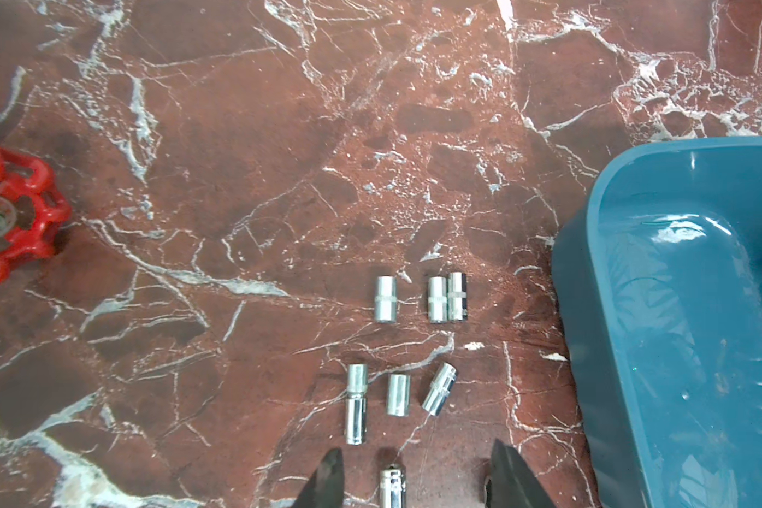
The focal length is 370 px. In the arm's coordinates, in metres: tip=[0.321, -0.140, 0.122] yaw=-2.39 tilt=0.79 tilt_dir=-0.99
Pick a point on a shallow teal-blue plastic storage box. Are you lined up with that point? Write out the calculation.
Shallow teal-blue plastic storage box: pixel (757, 361)
Spot straight below the gripper: (386, 420)
Offset right in the image ~ 0.232 m
Offset up in the image ~ 0.028 m
Image right, in the arm's axes = (cos(yaw), sin(yaw)) = (cos(-2.39), sin(-2.39)) = (-0.731, -0.683)
Image up, in the arm's axes = (-sin(yaw), cos(yaw)) = (0.683, -0.731)
Move = offset right * image right + offset up * image up = 0.232 * (-0.731, -0.683) + 0.028 * (0.683, -0.731) = (-0.150, -0.179) m
Target = tip + move = (0.321, -0.140) + (-0.150, -0.179) = (0.171, -0.319) m
Length of the move = sqrt((-0.150)**2 + (-0.179)**2) = 0.234 m
Lined up (within 0.02 m)? 0.234 >= 0.02, so no
